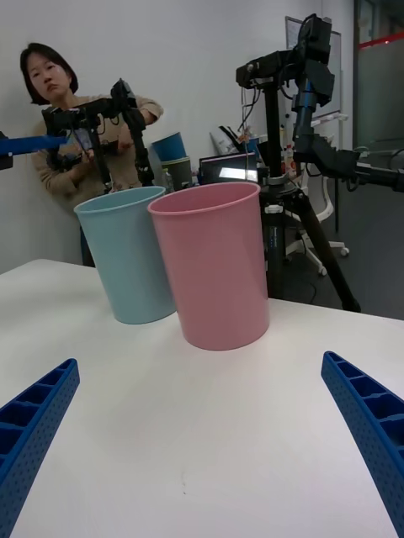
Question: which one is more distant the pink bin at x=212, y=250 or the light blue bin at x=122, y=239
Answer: the light blue bin

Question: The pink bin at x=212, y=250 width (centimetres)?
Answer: roughly 13.8 centimetres

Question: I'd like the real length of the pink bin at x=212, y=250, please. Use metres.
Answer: roughly 0.265 metres

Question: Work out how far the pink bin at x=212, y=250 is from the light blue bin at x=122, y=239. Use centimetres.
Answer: roughly 17.8 centimetres

